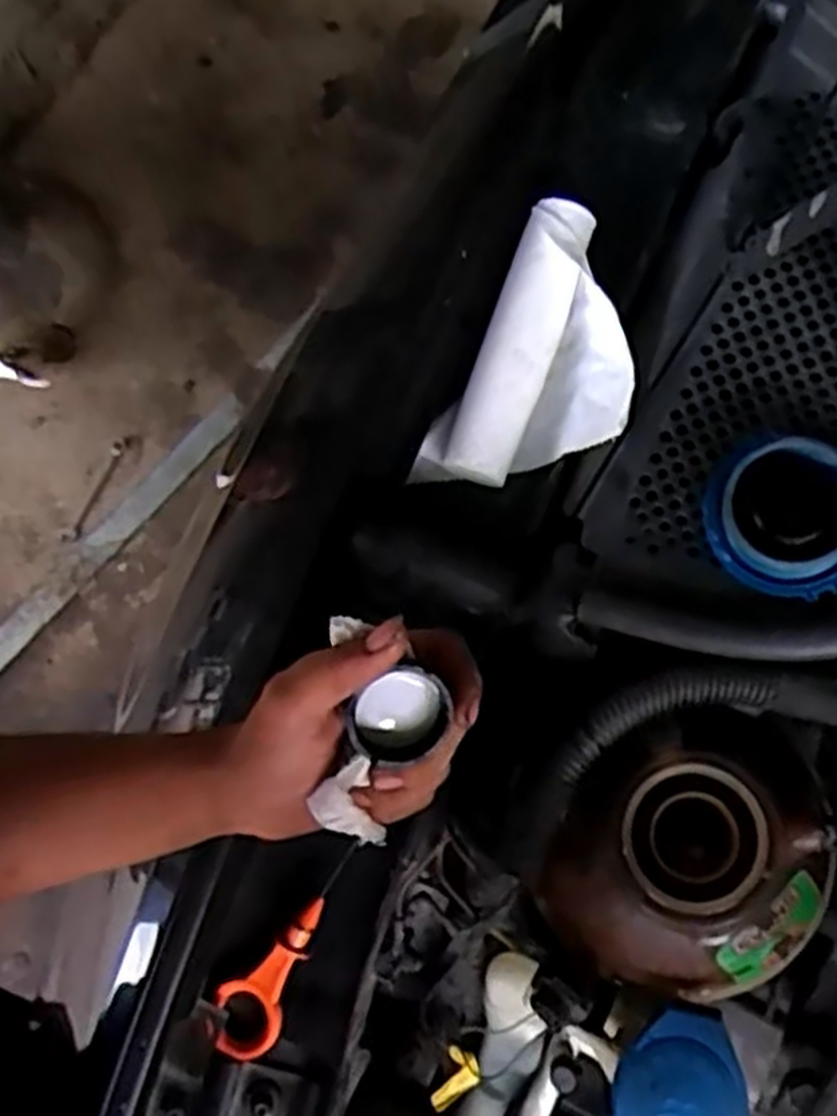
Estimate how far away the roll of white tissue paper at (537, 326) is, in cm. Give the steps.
Endpoints: (570, 199), (436, 482)
True size ≈ 17.2 cm
Apparent size = √((570 − 436)² + (482 − 199)²) = 313 px
Focal length ≈ 980 px
Depth = focal length × true size / apparent size = 980 × 17.2 / 313 = 53.9 cm
